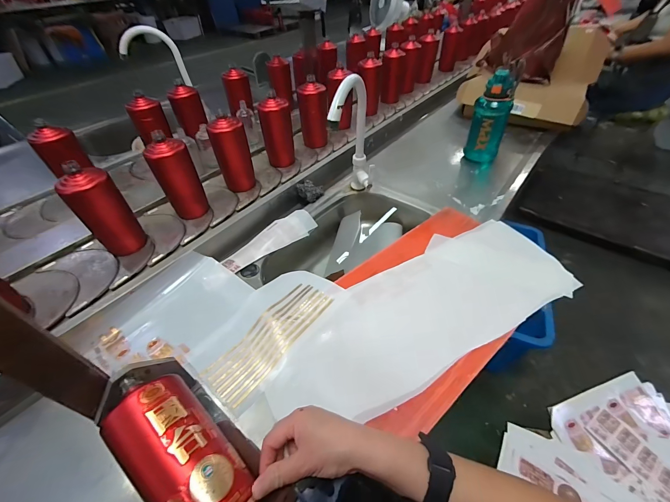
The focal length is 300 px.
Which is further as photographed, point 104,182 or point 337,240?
point 337,240

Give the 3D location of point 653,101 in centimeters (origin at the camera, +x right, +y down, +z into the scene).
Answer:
(172.9, -81.4, 161.0)

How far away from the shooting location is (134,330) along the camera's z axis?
529 millimetres

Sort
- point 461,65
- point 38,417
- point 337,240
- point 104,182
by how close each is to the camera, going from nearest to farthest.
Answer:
point 38,417 → point 104,182 → point 337,240 → point 461,65

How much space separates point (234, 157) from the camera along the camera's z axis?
2.333 feet

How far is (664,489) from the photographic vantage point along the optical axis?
537mm

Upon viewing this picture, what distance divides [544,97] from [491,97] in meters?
0.500

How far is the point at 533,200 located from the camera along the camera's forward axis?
1.771 meters

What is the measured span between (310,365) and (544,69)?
1.213 metres

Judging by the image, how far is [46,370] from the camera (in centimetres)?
28.3

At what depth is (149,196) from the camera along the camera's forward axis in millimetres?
788

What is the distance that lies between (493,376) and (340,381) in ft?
3.001

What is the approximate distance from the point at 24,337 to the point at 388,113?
1139 mm

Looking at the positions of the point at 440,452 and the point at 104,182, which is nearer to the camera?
the point at 440,452

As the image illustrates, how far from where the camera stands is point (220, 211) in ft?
2.382

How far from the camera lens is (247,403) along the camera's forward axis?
429mm

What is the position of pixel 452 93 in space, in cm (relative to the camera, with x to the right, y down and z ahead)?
(47.9, -64.4, 121.2)

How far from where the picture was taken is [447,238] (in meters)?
0.645

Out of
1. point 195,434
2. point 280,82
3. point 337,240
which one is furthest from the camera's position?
point 280,82

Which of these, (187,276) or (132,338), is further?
(187,276)

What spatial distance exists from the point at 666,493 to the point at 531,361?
62.8 centimetres

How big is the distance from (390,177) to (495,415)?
86.3 centimetres

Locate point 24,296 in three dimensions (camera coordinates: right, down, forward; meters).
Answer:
(-0.577, 0.084, 0.550)
